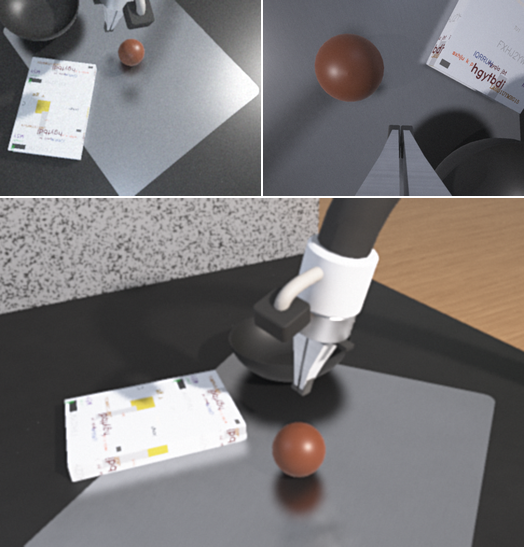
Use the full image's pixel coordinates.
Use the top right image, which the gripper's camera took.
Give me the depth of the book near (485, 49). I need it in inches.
Approximately 7.5in

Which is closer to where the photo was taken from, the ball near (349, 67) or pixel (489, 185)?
The ball near (349, 67)

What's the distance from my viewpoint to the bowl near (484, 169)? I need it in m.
Approximately 0.274m

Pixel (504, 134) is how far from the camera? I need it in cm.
Approximately 26.6cm

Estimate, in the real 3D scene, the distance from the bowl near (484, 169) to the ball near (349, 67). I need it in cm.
Approximately 27.0cm

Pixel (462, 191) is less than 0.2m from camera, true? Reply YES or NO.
NO

